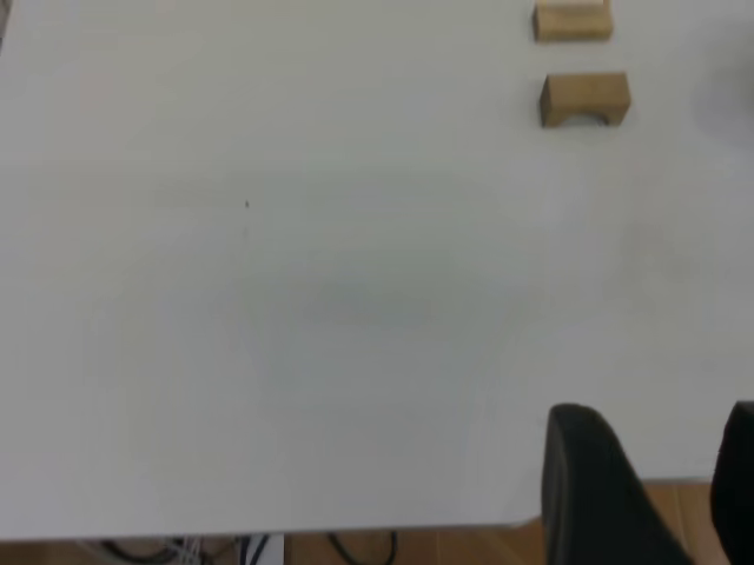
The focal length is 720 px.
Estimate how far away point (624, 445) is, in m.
0.476
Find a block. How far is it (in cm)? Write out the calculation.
Location: (601, 94)
Edges: (539, 101), (630, 98)
Size in pixels = √((630 − 539)² + (101 − 98)²) = 91 px
Actual size ≈ 6.8 cm
Distance from the camera = focal length × actual size / size in pixels = 720 × 6.8 / 91 = 53.8 cm
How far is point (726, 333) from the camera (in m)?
0.507
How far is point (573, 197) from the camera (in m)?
0.555
